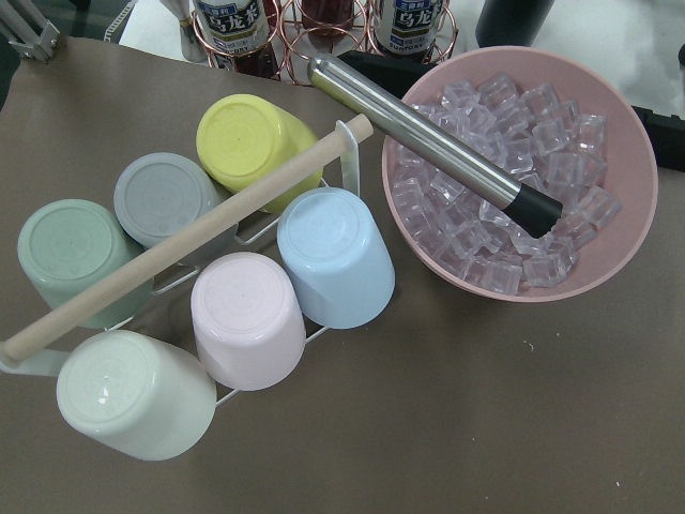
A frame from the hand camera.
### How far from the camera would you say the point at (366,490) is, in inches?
15.7 inches

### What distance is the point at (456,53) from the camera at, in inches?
23.9 inches

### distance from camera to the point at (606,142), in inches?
15.6 inches

